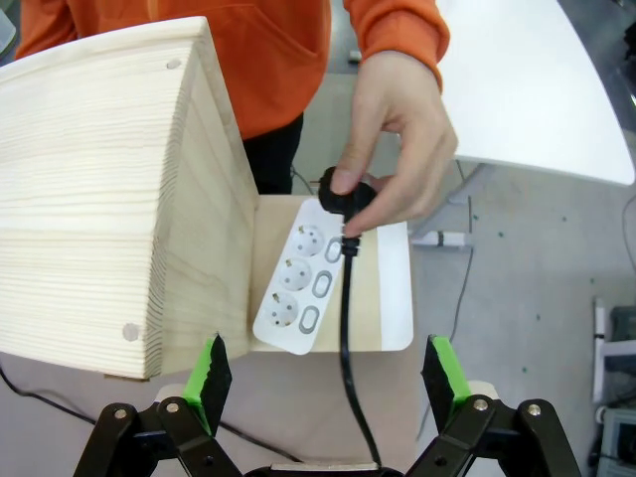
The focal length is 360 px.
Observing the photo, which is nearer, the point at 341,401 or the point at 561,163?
the point at 341,401

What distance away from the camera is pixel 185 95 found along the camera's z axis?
0.170 m

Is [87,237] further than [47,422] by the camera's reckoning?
No

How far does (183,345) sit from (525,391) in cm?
157.1

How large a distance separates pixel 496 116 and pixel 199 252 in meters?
0.603

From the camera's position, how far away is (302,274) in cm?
39.9

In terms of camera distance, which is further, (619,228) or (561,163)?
(619,228)

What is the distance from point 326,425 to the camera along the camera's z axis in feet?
1.435

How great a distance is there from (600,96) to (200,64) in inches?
35.95

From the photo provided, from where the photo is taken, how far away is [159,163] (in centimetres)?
15.4

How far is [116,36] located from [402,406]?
1.652 ft

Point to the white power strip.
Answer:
(303,288)

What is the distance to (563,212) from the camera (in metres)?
1.505

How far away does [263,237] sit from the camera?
1.471ft

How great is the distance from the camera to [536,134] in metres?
0.582

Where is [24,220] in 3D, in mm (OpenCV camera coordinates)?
(-157, -14, 146)

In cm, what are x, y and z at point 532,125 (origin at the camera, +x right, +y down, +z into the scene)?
(41.6, -23.6, 58.7)

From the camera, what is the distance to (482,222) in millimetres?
1475
